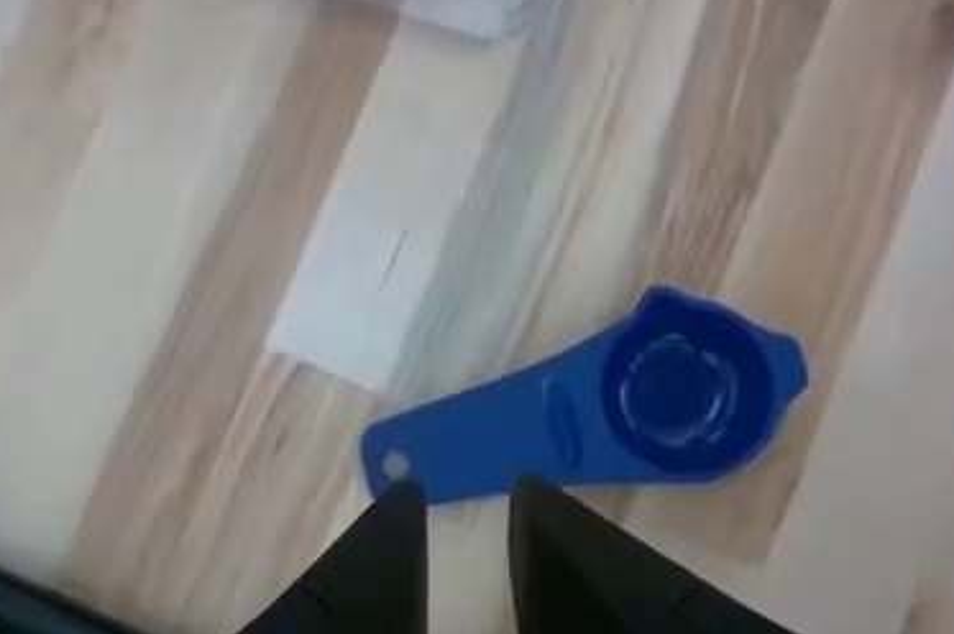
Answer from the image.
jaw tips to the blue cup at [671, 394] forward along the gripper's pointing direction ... 0.135m
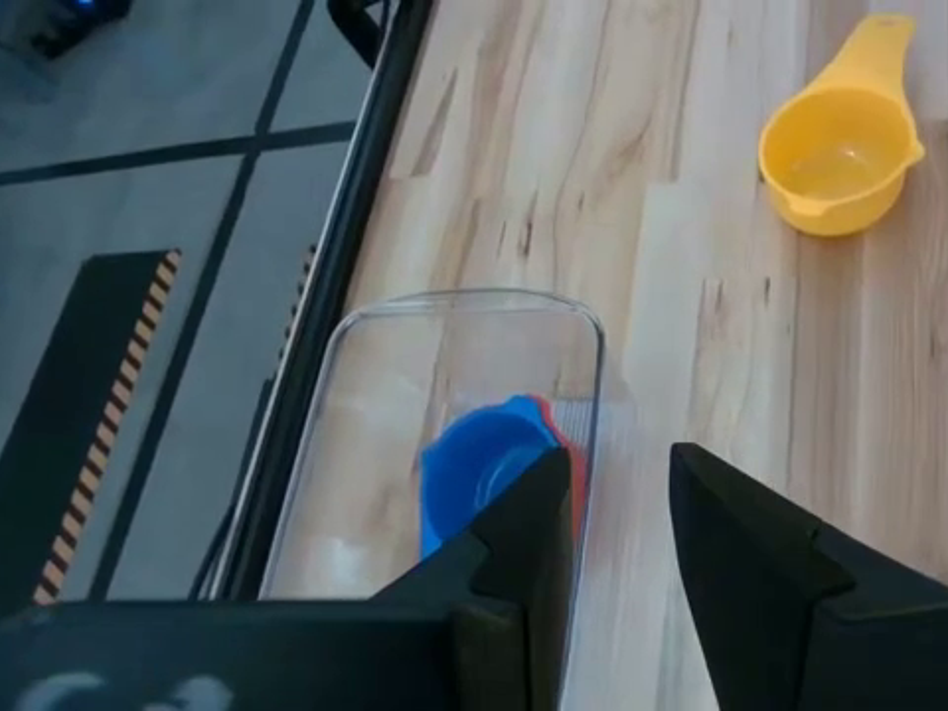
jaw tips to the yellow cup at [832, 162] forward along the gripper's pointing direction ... 0.294m
